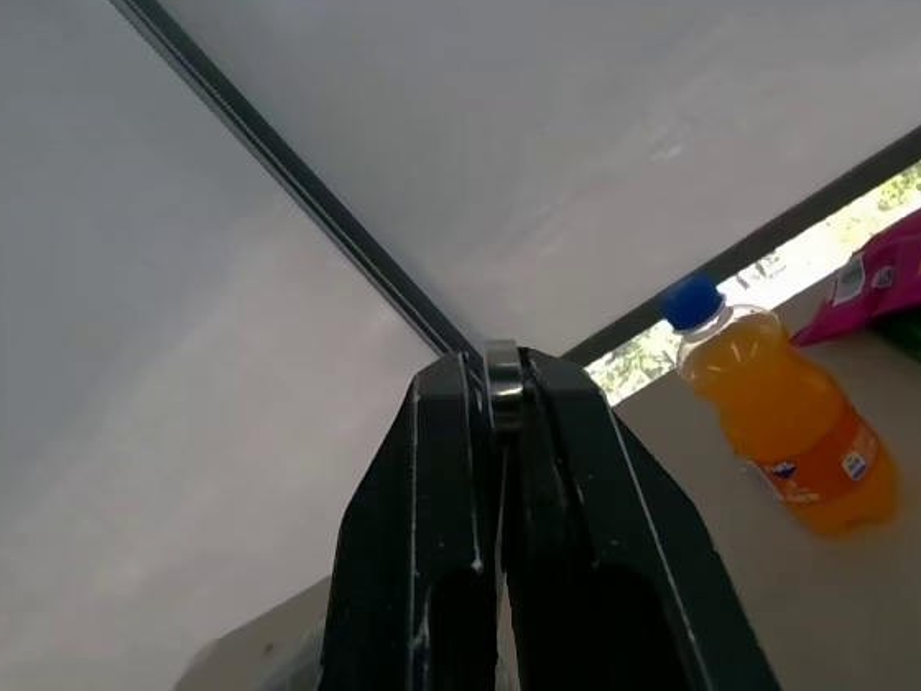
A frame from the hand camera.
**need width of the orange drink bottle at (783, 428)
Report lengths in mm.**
Around 58 mm, I'd say.

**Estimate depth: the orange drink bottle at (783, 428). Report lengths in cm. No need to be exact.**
About 31 cm.

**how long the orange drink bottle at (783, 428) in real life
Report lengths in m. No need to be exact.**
Around 0.16 m, longest side.

